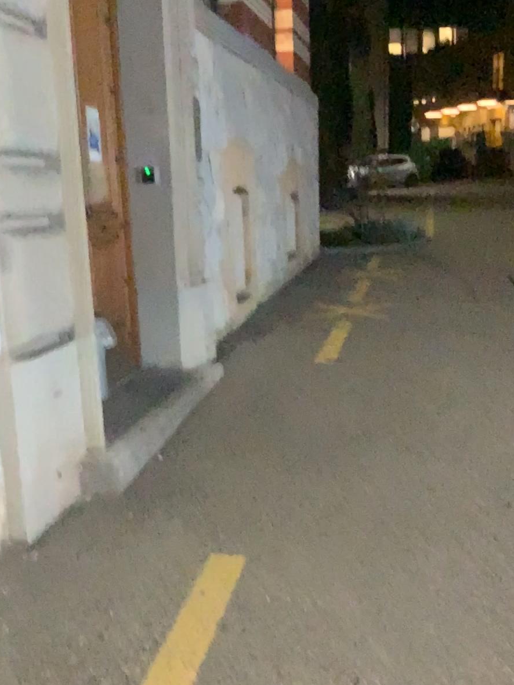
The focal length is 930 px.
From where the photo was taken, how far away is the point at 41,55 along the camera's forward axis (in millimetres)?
3886

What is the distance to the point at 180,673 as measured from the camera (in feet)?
8.85

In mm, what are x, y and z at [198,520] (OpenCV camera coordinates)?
(-246, 749, 3840)

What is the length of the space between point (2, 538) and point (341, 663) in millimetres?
1512

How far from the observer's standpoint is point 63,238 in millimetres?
4121

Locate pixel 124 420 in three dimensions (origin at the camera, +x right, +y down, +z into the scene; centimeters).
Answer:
(-71, 42, 492)

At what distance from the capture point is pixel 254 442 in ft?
15.7

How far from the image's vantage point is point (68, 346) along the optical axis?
4.18 metres

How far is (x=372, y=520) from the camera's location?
3.82 metres

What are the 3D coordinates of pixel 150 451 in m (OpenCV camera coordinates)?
(-0.54, 0.55, 4.64)

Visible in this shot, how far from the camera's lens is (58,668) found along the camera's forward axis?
107 inches

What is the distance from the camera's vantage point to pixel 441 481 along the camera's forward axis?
4.24 metres

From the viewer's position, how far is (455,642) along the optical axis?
2.85 meters
